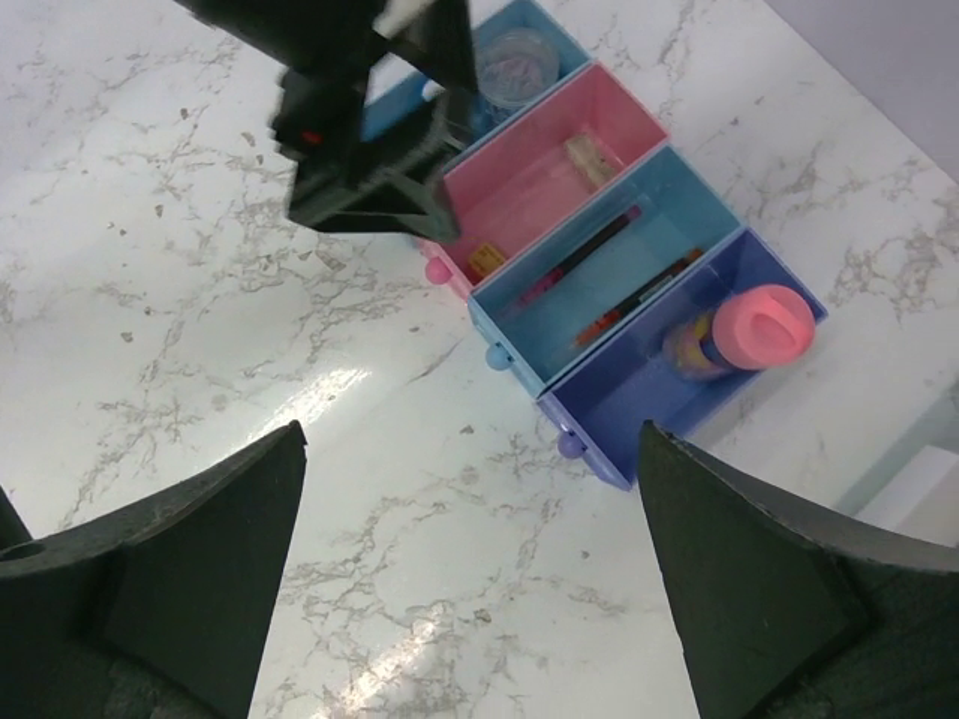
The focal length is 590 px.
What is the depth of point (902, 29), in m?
0.395
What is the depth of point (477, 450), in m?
0.421
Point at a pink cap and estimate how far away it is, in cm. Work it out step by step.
Location: (764, 328)
Edge pixels: (748, 290), (778, 364)
Span in pixels = √((778 - 748)² + (364 - 290)²) = 80 px
True span ≈ 4.0 cm
Distance from the camera = focal length × true span / span in pixels = 590 × 4.0 / 80 = 29.5 cm
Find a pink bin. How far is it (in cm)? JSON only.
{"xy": [517, 187], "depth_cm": 44.8}
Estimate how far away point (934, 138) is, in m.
0.427
